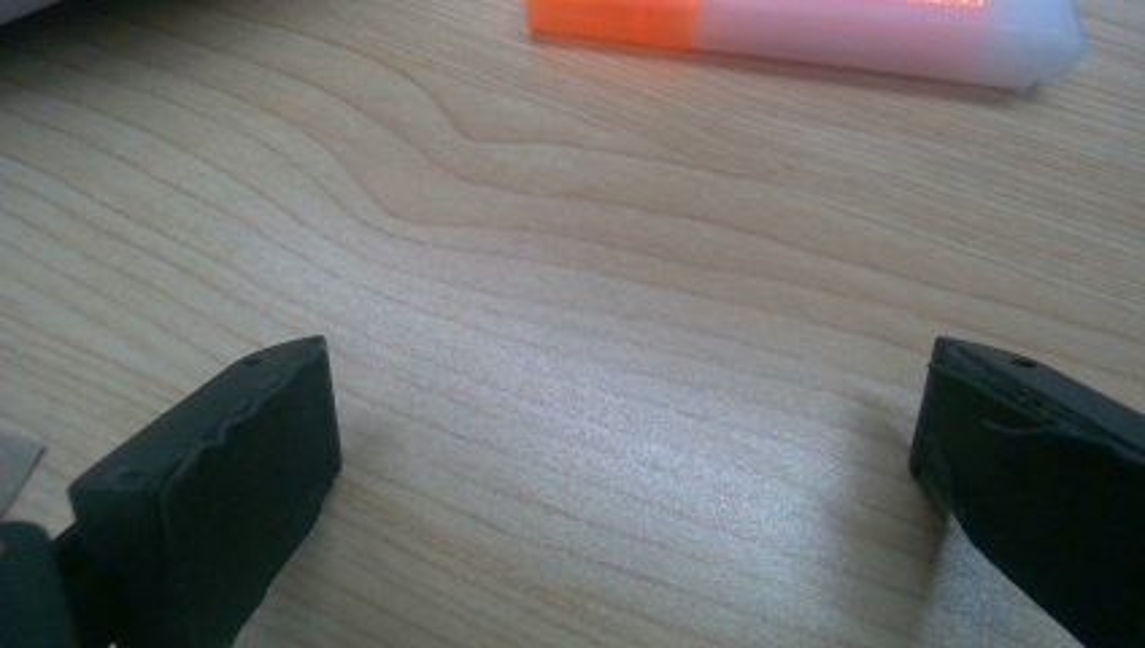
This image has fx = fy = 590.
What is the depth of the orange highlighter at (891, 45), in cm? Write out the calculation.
Real span ≈ 9.8 cm
Endpoints: (622, 45), (1084, 45)
Apparent span = 1084 − 622 = 462 px
Distance from the camera = focal length × real span / apparent span = 590 × 9.8 / 462 = 12.5 cm
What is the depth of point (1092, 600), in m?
0.062
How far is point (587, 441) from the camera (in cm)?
9.8
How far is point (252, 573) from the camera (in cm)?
6.6
